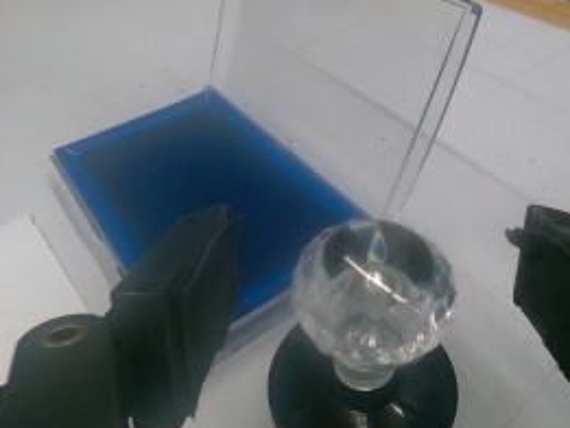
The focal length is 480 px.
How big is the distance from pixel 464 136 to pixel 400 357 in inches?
7.12

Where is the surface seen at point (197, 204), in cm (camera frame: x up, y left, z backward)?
(0.4, 3.5, -20.1)

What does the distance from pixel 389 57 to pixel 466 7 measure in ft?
0.11

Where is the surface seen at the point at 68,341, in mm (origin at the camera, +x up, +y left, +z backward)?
(-17, 29, -67)

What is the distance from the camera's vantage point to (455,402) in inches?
4.76

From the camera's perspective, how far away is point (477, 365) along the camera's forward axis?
0.15m

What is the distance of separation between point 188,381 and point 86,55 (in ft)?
1.04

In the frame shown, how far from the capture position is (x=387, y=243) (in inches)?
3.75

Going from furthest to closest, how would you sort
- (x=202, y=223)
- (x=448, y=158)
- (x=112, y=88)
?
(x=112, y=88), (x=448, y=158), (x=202, y=223)

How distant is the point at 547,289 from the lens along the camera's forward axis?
0.275ft

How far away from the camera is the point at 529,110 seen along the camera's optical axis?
0.25m

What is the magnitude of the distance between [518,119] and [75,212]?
0.23 metres

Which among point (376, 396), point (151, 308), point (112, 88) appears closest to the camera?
point (151, 308)

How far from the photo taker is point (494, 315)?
0.537ft

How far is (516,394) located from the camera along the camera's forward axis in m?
0.14

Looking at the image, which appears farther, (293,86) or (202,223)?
(293,86)

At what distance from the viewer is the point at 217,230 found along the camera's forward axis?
0.294 feet

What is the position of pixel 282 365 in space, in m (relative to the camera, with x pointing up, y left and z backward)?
(-0.042, 0.000, -0.131)

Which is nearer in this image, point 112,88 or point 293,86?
point 293,86

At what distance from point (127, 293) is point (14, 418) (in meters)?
0.02

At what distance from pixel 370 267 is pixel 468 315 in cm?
9.2

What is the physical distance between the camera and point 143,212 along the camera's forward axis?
0.655ft

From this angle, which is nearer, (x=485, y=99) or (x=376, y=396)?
(x=376, y=396)
